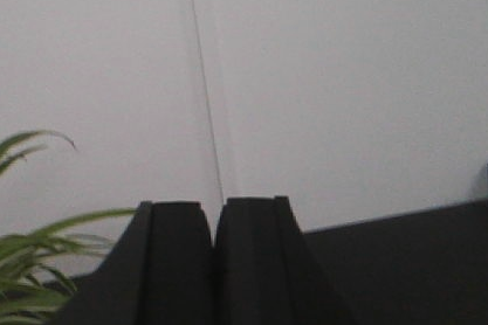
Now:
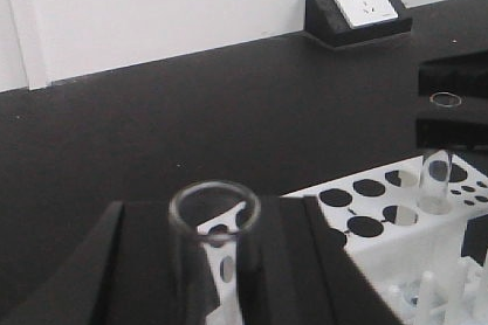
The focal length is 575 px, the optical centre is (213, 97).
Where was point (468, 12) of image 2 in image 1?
out of view
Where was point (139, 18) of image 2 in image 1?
[326, 186]
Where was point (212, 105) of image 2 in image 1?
[400, 276]
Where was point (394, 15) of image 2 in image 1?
out of view
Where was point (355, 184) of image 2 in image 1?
out of view
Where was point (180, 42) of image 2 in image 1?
[364, 208]
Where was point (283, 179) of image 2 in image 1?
out of view
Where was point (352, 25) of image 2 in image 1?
out of view
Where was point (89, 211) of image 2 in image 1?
out of view
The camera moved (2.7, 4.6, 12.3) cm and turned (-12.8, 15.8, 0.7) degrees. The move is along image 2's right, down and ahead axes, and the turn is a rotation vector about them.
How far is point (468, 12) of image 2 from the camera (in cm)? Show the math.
In image 1: out of view, so can't triangulate
Depth ≈ 99.9 cm
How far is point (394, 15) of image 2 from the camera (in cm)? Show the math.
In image 1: out of view, so can't triangulate
Depth ≈ 91.0 cm
